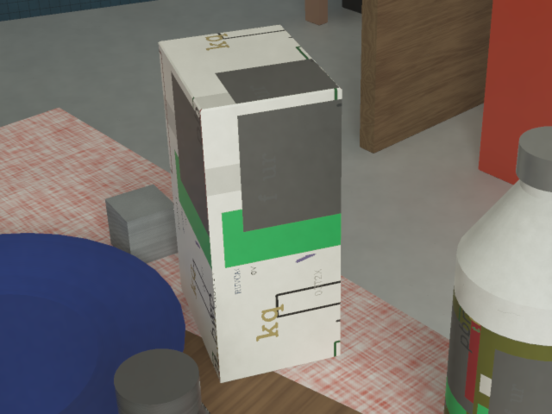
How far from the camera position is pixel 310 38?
3378mm

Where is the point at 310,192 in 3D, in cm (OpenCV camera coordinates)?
(1.7, -0.7, 47.4)

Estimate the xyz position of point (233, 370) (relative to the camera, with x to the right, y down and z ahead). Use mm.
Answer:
(-22, 86, 513)

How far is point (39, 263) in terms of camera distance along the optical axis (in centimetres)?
59.8

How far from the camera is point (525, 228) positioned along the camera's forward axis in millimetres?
372

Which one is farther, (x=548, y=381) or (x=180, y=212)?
(x=180, y=212)

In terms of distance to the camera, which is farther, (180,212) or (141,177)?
(141,177)

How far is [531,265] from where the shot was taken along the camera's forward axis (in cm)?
36.9

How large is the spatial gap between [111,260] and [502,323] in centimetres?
28.4

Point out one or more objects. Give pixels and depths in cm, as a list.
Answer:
- cube (142, 223): 60.1 cm

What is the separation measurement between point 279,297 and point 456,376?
0.380 ft

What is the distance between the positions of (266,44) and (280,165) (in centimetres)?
7.5

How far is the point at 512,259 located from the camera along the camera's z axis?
0.37 m

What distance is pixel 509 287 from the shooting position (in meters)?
0.37

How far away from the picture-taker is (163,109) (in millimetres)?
2912

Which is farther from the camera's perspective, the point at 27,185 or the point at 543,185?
the point at 27,185

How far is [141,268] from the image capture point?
58.1cm

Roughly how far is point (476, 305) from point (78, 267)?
0.939 feet
